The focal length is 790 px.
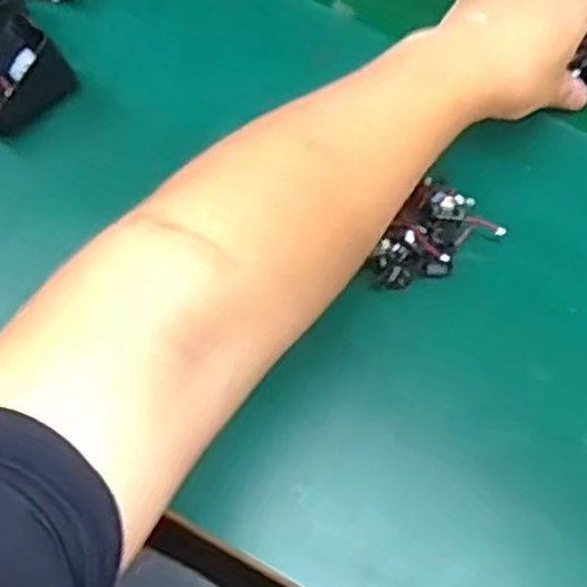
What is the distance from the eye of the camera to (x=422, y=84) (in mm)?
411

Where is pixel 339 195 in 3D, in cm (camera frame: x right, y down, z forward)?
(2.1, -4.3, 35.9)

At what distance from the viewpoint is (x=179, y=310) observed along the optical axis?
0.311 meters

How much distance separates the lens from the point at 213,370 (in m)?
0.324

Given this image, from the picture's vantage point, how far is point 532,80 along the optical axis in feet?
1.494

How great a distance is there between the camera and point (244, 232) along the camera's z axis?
0.328 m

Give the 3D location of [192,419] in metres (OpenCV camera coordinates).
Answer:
(-0.041, 0.052, 0.317)

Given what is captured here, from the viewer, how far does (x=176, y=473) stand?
31.5cm

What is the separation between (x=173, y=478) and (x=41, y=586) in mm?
83

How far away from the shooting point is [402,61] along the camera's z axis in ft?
1.374

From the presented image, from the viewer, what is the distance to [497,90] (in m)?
0.439

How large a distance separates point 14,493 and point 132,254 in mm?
103

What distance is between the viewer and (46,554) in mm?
242

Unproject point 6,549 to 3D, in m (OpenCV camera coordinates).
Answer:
(-0.088, 0.079, 0.238)
